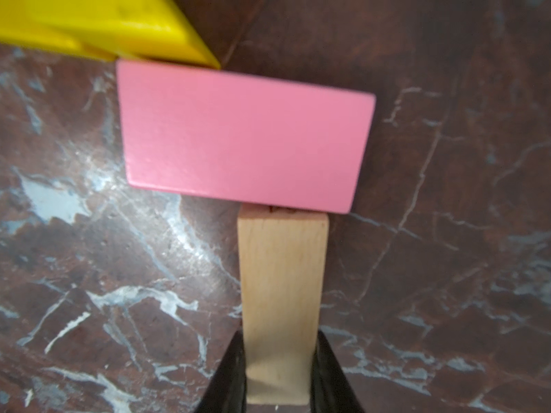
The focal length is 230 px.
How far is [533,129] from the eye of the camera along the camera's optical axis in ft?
0.23

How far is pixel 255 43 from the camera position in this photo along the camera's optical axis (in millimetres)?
64

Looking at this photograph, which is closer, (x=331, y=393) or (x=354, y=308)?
(x=331, y=393)

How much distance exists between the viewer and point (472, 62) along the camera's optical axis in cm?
6.5

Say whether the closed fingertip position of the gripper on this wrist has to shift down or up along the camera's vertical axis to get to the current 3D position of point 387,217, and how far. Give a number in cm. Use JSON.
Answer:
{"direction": "up", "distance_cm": 4.7}

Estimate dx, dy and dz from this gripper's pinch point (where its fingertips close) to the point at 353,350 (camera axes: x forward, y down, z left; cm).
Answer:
(0.6, 0.8, -3.2)

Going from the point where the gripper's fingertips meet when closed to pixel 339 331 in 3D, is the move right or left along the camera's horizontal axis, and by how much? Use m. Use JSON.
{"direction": "right", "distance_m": 0.025}

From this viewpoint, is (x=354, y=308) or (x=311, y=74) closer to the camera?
(x=311, y=74)

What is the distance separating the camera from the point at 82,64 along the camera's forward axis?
0.07m

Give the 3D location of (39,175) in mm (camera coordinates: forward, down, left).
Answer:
(76, -10, 77)

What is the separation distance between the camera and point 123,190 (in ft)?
0.26

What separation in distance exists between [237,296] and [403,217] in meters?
0.07

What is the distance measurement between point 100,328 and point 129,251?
4.0 centimetres

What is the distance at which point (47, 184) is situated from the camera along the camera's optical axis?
3.05 inches

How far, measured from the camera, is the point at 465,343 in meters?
0.10

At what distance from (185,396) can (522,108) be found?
16.8 cm

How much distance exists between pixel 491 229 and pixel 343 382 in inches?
2.82

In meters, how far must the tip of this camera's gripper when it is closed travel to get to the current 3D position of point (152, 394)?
0.07

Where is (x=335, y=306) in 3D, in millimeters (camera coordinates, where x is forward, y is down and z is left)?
(93, 38, -24)

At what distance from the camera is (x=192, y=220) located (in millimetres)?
81

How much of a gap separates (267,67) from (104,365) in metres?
0.13

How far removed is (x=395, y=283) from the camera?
0.09 meters

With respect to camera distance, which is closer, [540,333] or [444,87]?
[444,87]

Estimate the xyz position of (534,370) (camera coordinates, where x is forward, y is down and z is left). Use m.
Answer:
(0.105, 0.070, -0.119)

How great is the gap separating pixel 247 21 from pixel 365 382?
14.0 centimetres
